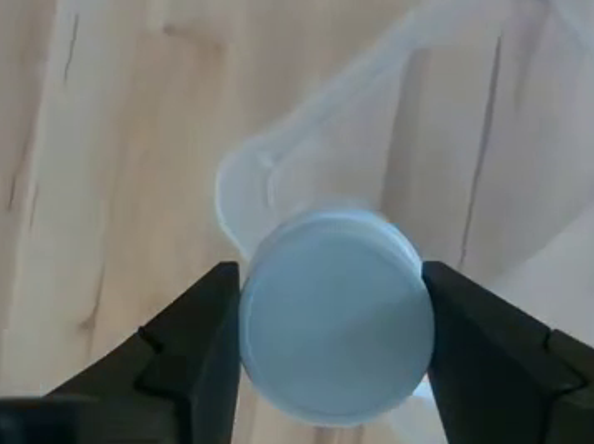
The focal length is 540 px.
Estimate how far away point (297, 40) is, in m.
0.268
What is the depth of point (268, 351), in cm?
9.5
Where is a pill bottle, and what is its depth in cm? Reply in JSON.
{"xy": [336, 316], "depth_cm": 9.4}
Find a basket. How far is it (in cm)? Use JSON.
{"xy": [543, 153], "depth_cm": 26.7}
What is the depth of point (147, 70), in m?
0.270
